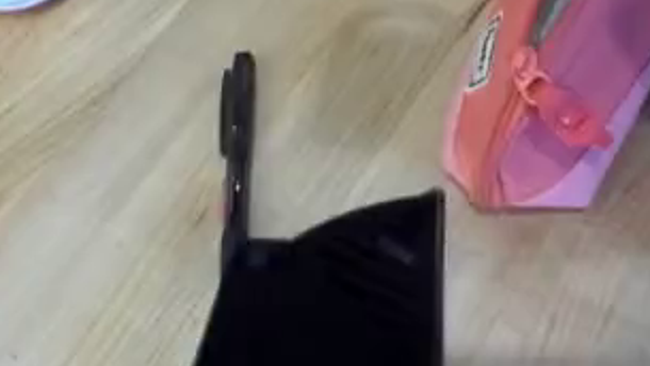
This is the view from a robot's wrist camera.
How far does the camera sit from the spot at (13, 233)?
The spot at (13, 233) sits about 16.0 in away.
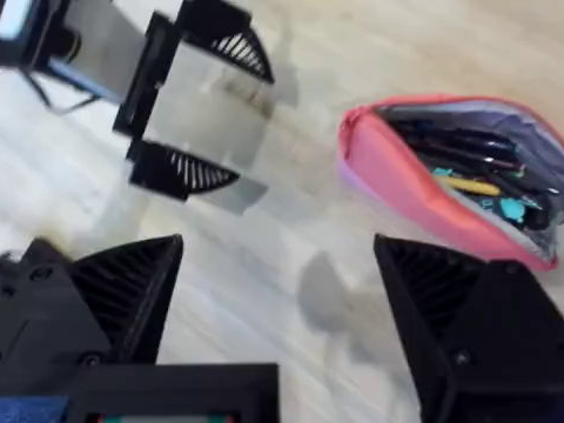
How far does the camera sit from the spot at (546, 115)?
The spot at (546, 115) sits about 17.1 in away.
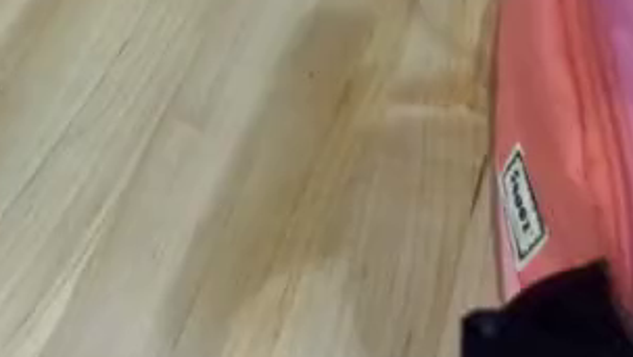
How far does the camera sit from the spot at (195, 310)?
The spot at (195, 310) sits about 11.2 in away.
